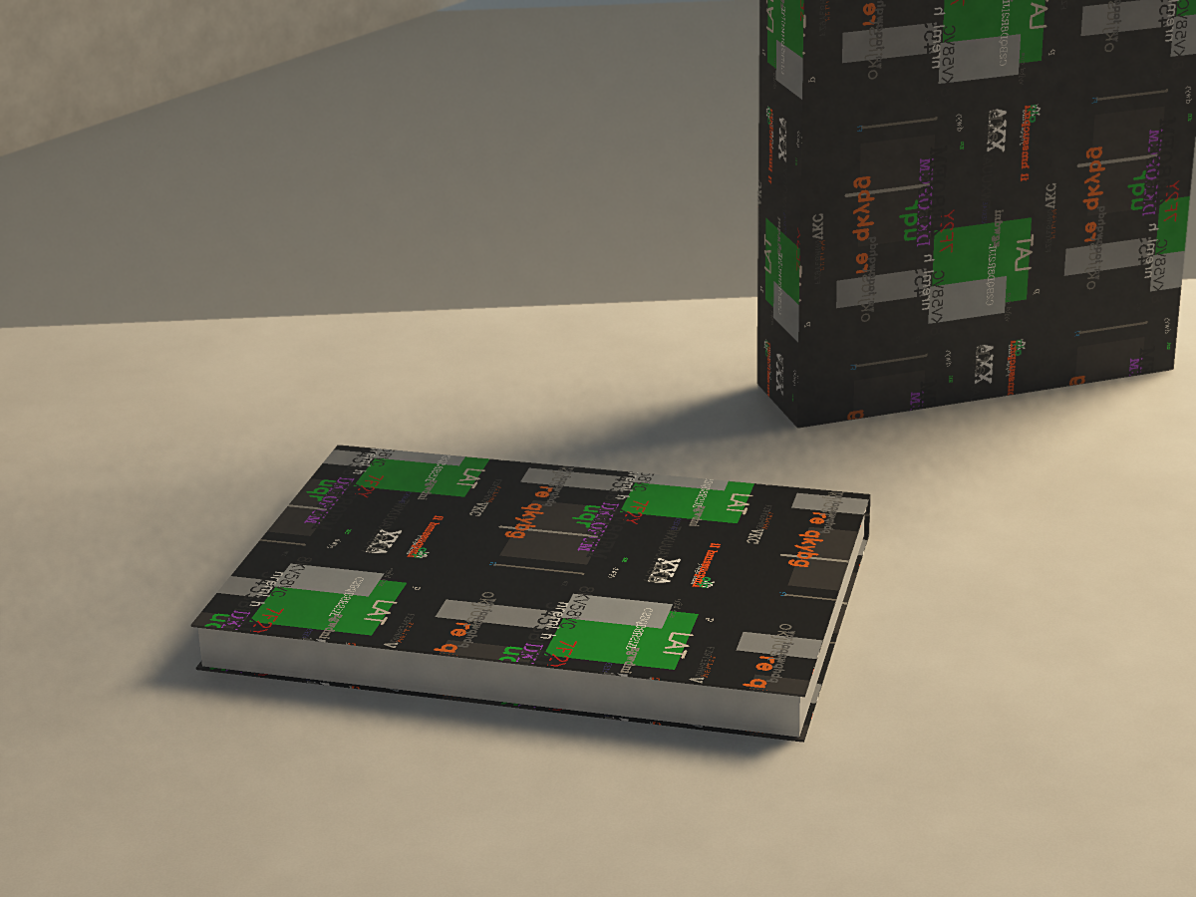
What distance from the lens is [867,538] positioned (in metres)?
0.956

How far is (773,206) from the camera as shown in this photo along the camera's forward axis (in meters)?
1.041

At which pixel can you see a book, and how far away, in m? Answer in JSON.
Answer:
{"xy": [548, 590], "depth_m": 0.884}

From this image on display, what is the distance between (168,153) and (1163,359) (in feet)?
11.528

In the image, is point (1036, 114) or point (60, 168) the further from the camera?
point (60, 168)

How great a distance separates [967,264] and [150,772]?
1.474 feet

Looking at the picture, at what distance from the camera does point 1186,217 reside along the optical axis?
1070mm

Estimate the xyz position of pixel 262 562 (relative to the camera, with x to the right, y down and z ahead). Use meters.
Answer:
(-0.134, 0.045, 0.909)

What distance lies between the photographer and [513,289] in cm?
372.4

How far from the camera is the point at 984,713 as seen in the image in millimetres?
835

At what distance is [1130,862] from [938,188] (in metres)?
0.373

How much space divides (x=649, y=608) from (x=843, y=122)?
0.256m

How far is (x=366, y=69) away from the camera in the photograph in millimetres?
4881

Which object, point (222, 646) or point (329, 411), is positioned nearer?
point (222, 646)

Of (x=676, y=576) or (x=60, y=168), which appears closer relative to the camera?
(x=676, y=576)

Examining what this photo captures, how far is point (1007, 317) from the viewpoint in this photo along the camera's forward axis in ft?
3.490

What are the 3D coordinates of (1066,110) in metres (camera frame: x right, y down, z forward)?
(0.211, -0.152, 1.027)

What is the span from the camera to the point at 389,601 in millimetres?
879
